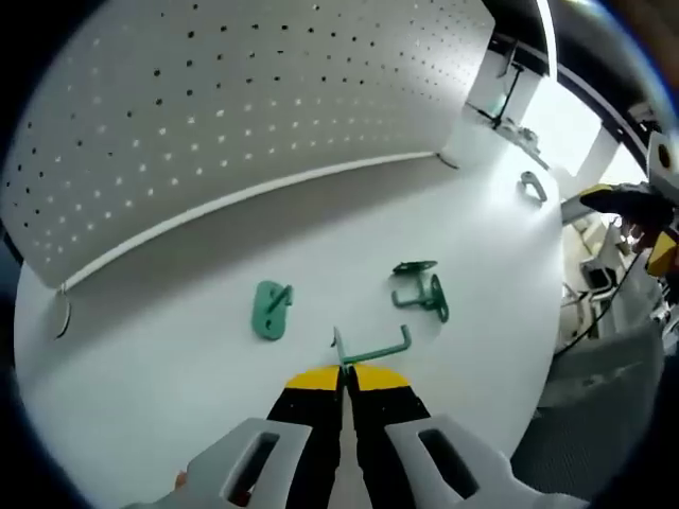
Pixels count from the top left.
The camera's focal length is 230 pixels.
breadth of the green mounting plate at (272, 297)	0.9 inches
